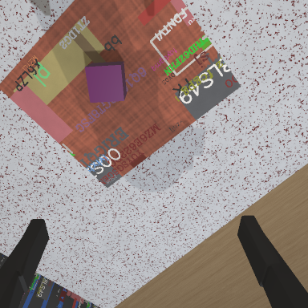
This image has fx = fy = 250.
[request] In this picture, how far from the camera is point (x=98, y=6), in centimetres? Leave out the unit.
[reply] 36.9
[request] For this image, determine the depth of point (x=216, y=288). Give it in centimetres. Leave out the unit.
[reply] 201.9
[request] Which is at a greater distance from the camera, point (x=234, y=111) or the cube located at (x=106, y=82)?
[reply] point (x=234, y=111)
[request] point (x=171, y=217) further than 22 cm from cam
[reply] yes
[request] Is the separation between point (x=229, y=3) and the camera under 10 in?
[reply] no
